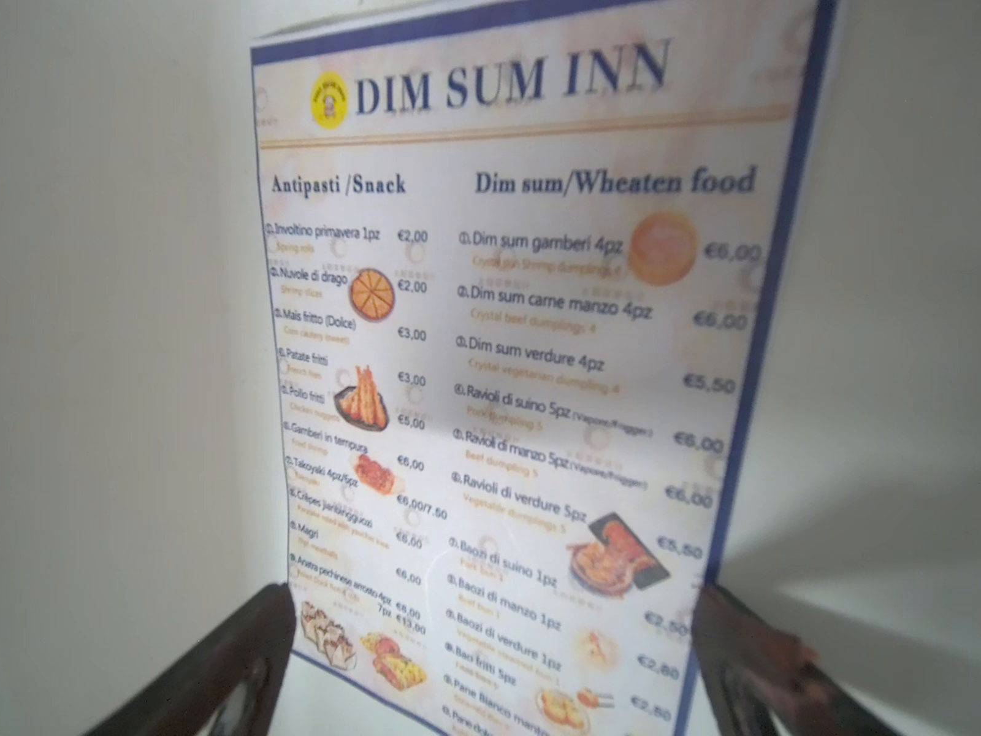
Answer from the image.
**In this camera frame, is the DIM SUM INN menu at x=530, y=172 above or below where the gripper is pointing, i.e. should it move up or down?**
up

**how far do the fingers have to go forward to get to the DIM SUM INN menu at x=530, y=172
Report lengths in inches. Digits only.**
1.4

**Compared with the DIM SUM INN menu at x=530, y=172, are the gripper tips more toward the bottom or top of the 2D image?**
bottom

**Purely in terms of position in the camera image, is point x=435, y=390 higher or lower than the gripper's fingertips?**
higher

